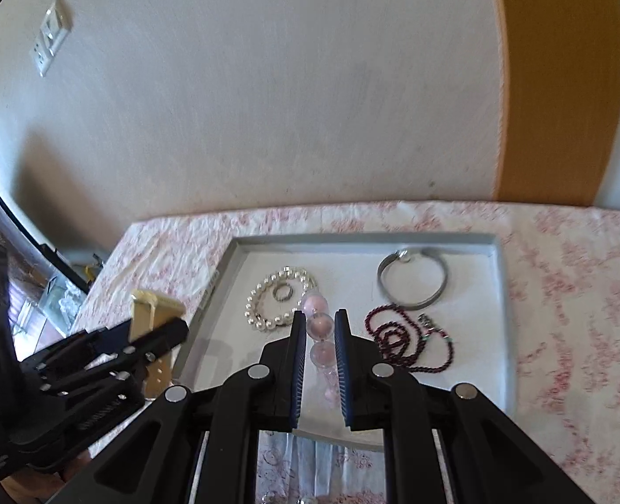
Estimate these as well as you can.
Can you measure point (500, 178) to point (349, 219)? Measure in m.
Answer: 0.191 metres
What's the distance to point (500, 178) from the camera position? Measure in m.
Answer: 0.247 metres
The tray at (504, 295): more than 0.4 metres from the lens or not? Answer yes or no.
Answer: no
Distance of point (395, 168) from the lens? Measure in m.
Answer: 0.303 metres
